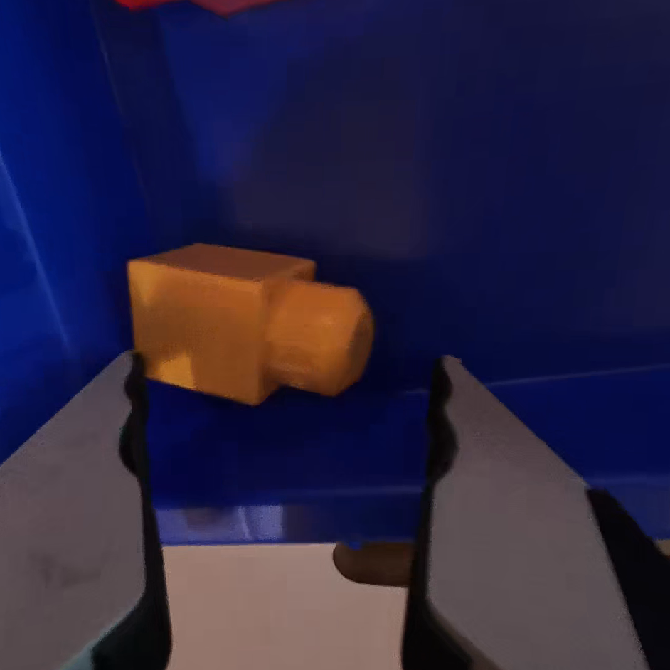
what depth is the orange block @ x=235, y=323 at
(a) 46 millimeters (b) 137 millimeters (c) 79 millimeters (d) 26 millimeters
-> (b) 137 millimeters
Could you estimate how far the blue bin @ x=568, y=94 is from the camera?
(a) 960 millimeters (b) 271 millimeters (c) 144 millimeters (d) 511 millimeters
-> (c) 144 millimeters
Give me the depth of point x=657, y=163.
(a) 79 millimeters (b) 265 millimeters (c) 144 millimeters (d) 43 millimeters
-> (c) 144 millimeters
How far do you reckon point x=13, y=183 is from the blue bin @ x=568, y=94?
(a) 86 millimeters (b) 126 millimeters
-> (b) 126 millimeters
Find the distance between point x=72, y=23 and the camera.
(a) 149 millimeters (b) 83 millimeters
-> (a) 149 millimeters
